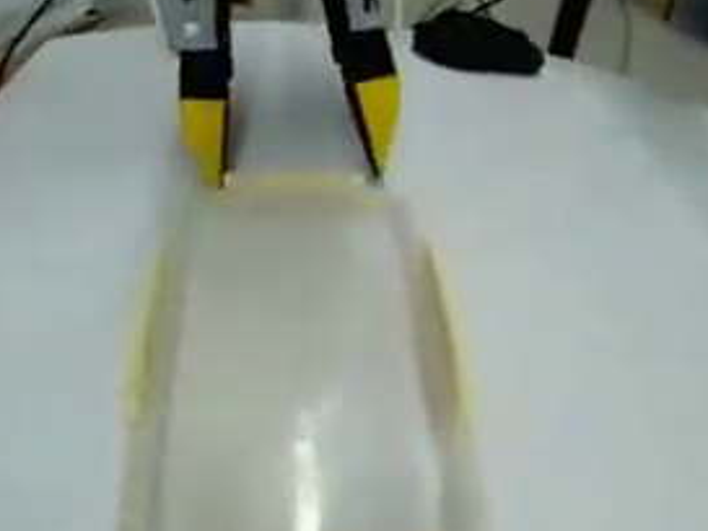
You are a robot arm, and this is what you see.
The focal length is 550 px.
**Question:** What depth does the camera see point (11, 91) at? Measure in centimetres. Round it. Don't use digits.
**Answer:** Thirty-three centimetres.

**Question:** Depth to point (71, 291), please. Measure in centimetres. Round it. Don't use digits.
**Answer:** Twenty centimetres.

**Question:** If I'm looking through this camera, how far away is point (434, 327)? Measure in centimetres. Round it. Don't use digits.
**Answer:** Twenty-one centimetres.

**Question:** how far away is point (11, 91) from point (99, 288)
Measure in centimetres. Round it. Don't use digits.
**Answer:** Twenty-four centimetres.

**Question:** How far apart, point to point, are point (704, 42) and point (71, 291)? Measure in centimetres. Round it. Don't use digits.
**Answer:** Four hundred eighty-six centimetres.

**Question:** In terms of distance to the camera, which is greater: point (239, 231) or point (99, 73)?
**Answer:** Point (99, 73).

